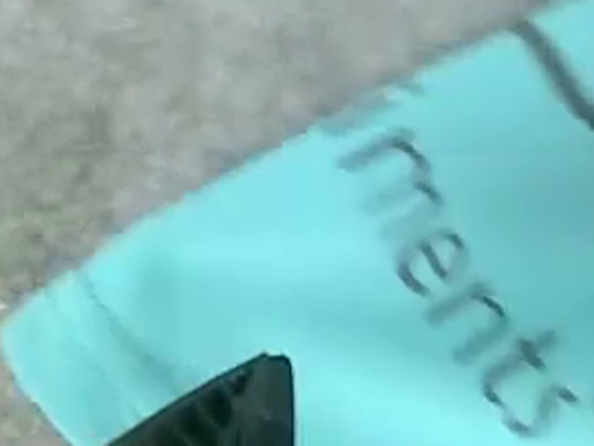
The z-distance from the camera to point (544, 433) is one hundred ninety-two millimetres.
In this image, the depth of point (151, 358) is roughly one hundred ninety-six millimetres.
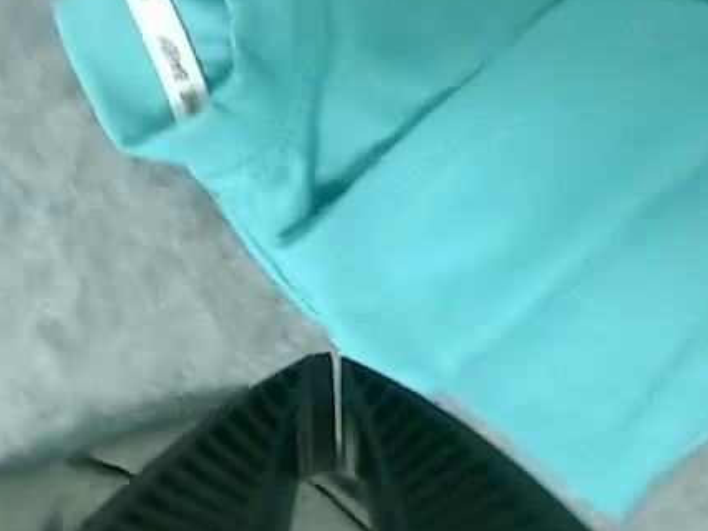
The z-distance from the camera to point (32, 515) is two hundred forty-nine millimetres.
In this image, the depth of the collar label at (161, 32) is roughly one hundred ninety-seven millimetres.
